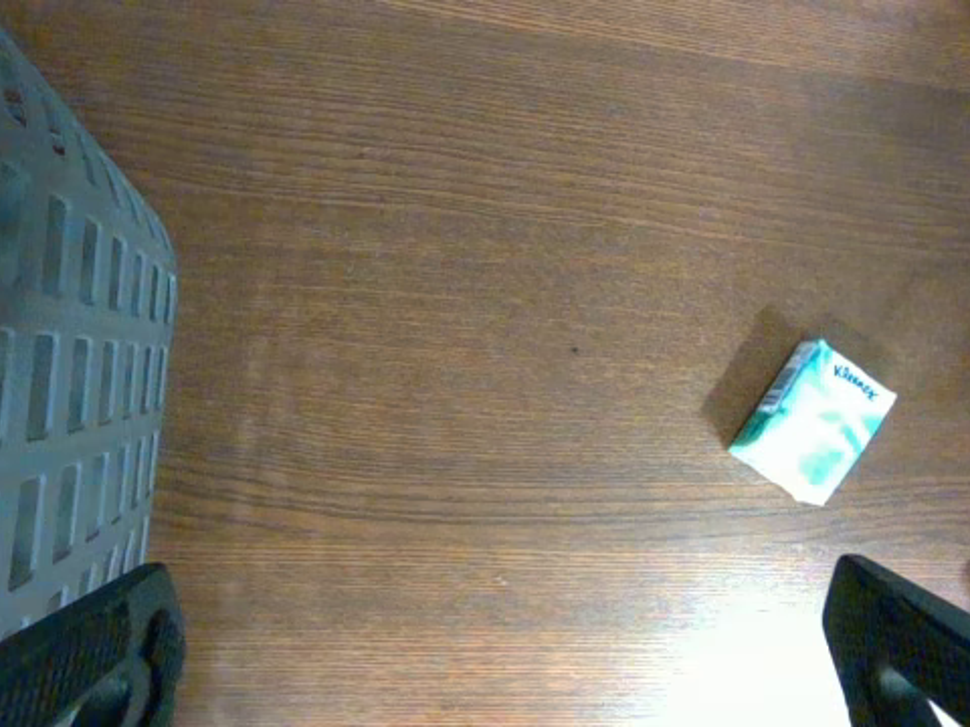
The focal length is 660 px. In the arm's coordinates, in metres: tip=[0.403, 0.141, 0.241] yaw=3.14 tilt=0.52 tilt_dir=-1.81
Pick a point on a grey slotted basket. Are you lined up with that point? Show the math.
Grey slotted basket: pixel (17, 269)
Spot straight below the gripper: (440, 450)
Error right in the picture: about -0.104 m
Error up in the picture: about 0.057 m
Picture right, in the arm's axes = (cos(yaw), sin(yaw)) = (cos(3.14), sin(3.14)) = (-1.000, 0.002)
Picture up, in the arm's axes = (-sin(yaw), cos(yaw)) = (-0.002, -1.000)
Move = error right * picture right + error up * picture up = -0.104 * (-1.000, 0.002) + 0.057 * (-0.002, -1.000) = (0.104, -0.057) m
New position = tip + move = (0.403, 0.141) + (0.104, -0.057) = (0.507, 0.084) m
Length of the move = sqrt(0.104^2 + (-0.057)^2) = 0.119 m
Lined up (within 0.02 m)? 0.119 >= 0.02, so no
